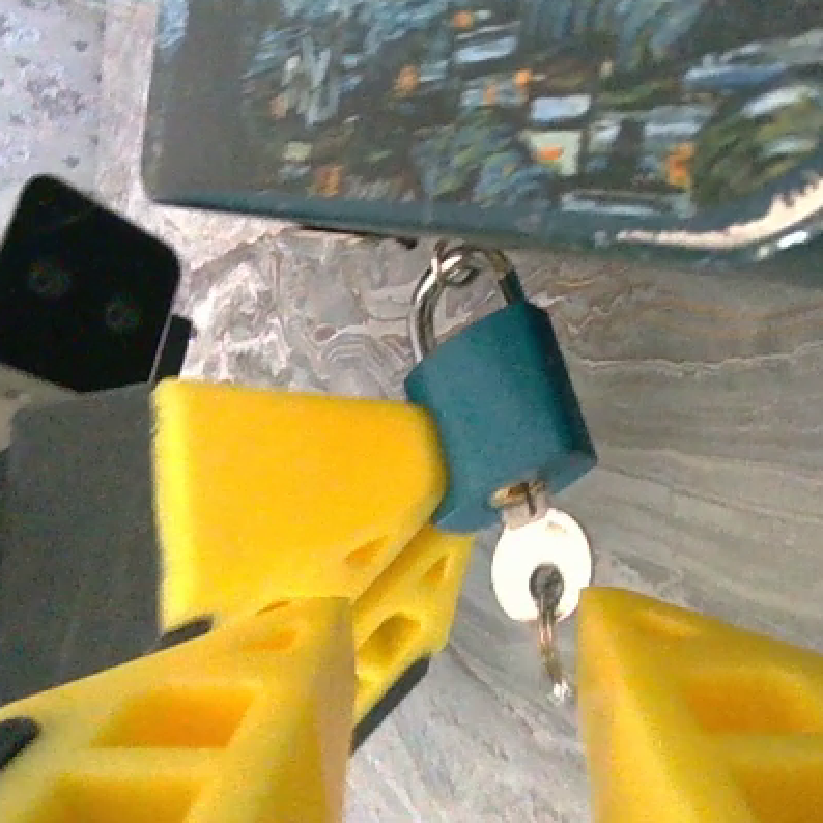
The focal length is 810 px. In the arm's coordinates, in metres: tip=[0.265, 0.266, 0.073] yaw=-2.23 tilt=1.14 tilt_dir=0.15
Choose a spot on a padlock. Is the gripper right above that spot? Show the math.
Padlock: pixel (502, 411)
Where the gripper would land: (783, 598)
Gap right in the picture ~ -0.004 m
Gap up in the picture ~ 0.026 m
Picture right, in the arm's axes = (cos(yaw), sin(yaw)) = (cos(-2.23), sin(-2.23)) = (-0.612, -0.790)
Picture up, in the arm's axes = (-sin(yaw), cos(yaw)) = (0.790, -0.612)
Move = gap right * picture right + gap up * picture up = -0.004 * (-0.612, -0.790) + 0.026 * (0.790, -0.612) = (0.023, -0.013) m
New position = tip + move = (0.265, 0.266) + (0.023, -0.013) = (0.288, 0.253) m
Distance to move = sqrt(0.023**2 + (-0.013)**2) = 0.026 m
Lined up (within 0.02 m)? 0.026 >= 0.02, so no
